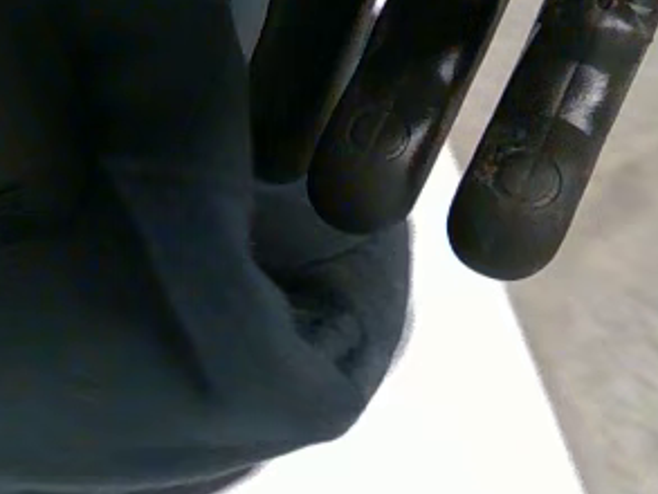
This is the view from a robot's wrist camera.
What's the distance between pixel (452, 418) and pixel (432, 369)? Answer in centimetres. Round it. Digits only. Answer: 3
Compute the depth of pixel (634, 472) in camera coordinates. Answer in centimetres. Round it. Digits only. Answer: 64
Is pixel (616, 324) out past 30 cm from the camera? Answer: yes
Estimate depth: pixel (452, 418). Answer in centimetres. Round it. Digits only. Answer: 46
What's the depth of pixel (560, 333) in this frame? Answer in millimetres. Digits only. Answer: 673
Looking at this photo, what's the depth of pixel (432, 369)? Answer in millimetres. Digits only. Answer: 459
